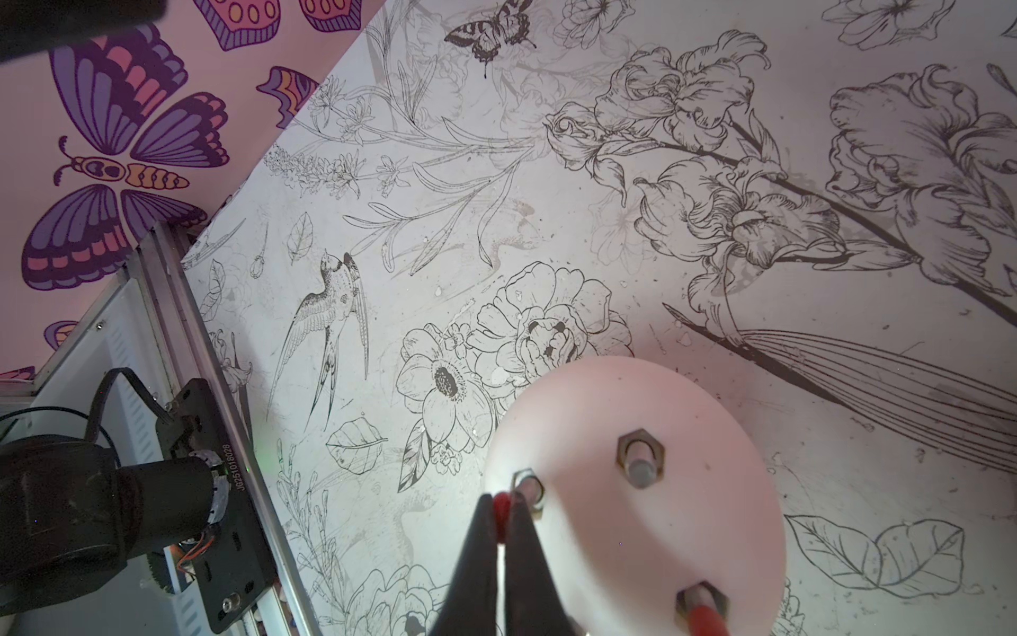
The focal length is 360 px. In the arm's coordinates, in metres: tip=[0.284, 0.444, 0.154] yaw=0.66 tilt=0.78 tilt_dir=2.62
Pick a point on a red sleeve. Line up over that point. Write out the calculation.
Red sleeve: at (500, 505)
Spot straight below the gripper: (529, 494)
Gap right in the picture ~ 0.001 m
Gap up in the picture ~ 0.003 m
Picture right, in the arm's axes = (cos(yaw), sin(yaw)) = (cos(0.66), sin(0.66)) = (0.790, 0.613)
Picture up, in the arm's axes = (-sin(yaw), cos(yaw)) = (-0.613, 0.790)
Move = gap right * picture right + gap up * picture up = 0.001 * (0.790, 0.613) + 0.003 * (-0.613, 0.790) = (-0.001, 0.003) m
New position = tip + move = (0.284, 0.444) + (-0.001, 0.003) = (0.283, 0.447) m
Length of the move = sqrt((-0.001)**2 + 0.003**2) = 0.003 m
Lined up before the move (within 0.02 m)? 0.003 < 0.02, so yes
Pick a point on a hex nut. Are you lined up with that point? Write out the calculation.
Hex nut: at (624, 445)
Spot straight below the gripper: (529, 494)
Gap right in the picture ~ 0.032 m
Gap up in the picture ~ 0.015 m
Picture right, in the arm's axes = (cos(yaw), sin(yaw)) = (cos(0.66), sin(0.66)) = (0.790, 0.613)
Picture up, in the arm's axes = (-sin(yaw), cos(yaw)) = (-0.613, 0.790)
Move = gap right * picture right + gap up * picture up = 0.032 * (0.790, 0.613) + 0.015 * (-0.613, 0.790) = (0.016, 0.031) m
New position = tip + move = (0.284, 0.444) + (0.016, 0.031) = (0.300, 0.475) m
Length of the move = sqrt(0.016**2 + 0.031**2) = 0.035 m
Lined up (within 0.02 m)? 0.035 >= 0.02, so no
